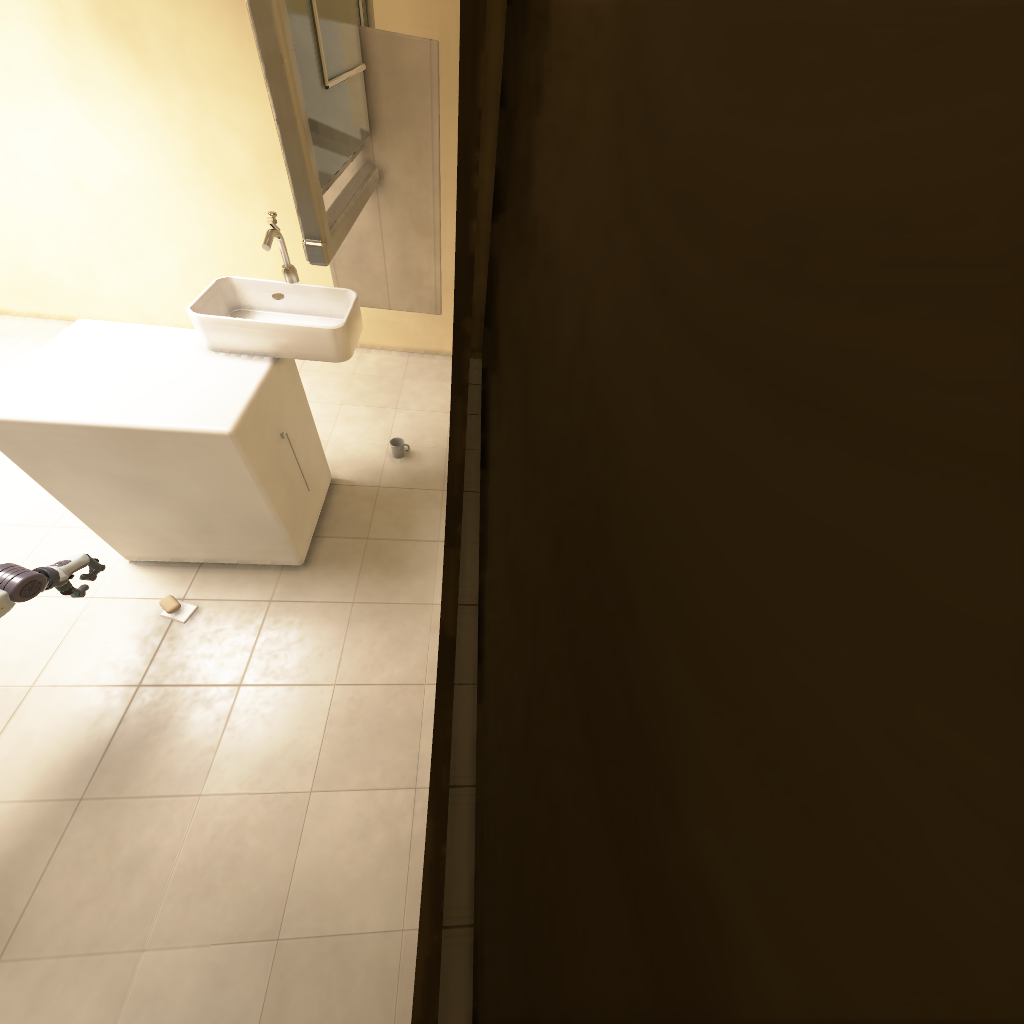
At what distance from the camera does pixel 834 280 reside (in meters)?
0.090

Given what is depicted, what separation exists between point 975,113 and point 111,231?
326.5 centimetres

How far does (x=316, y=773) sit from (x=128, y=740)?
0.566 meters

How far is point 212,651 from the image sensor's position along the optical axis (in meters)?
1.385

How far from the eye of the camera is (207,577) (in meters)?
1.546

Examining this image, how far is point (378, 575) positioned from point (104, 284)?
2432mm

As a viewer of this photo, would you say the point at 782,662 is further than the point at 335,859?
No

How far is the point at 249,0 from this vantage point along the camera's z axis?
0.602 metres

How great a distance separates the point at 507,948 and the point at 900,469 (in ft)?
2.252

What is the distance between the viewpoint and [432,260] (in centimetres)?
145.7

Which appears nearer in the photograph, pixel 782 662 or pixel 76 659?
pixel 782 662

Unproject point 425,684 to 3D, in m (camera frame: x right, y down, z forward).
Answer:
(-0.300, 0.599, 1.404)

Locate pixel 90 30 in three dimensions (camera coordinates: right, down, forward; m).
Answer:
(-1.648, -1.882, 1.581)

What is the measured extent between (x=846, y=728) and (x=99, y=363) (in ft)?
5.751

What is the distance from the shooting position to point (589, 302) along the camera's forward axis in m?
0.277

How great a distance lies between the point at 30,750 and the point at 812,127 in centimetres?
196.3

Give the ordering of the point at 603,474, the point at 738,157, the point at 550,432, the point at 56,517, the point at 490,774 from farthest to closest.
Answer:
the point at 56,517 > the point at 490,774 > the point at 550,432 > the point at 603,474 > the point at 738,157

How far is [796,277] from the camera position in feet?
0.329

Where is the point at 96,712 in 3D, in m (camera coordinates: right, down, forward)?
(-1.270, 0.613, 1.237)

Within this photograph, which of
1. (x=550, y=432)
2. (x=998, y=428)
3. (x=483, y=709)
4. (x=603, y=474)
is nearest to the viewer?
(x=998, y=428)

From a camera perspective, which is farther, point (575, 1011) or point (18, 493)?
point (18, 493)

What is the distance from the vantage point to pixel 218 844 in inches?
42.82

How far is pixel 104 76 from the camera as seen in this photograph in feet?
5.499
